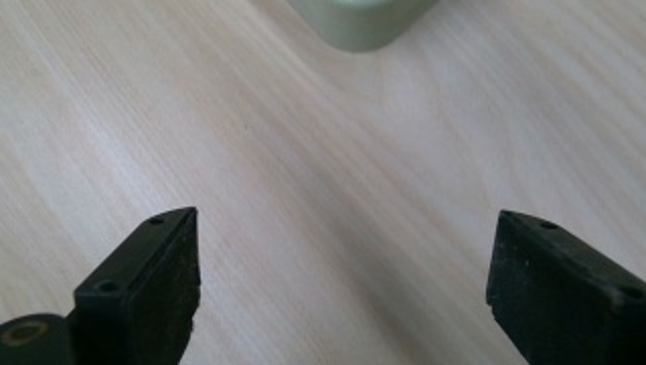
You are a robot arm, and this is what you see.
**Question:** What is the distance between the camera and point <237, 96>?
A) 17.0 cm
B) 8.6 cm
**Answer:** A

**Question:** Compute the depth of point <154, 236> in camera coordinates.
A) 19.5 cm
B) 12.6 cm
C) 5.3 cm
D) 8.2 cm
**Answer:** D

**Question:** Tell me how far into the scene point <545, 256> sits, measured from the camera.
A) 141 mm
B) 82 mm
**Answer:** B

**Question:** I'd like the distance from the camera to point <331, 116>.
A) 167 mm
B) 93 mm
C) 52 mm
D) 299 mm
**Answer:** A

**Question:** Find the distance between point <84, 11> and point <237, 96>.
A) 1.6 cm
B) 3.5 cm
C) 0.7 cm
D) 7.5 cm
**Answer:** D

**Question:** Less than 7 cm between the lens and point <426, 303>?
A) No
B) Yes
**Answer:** A

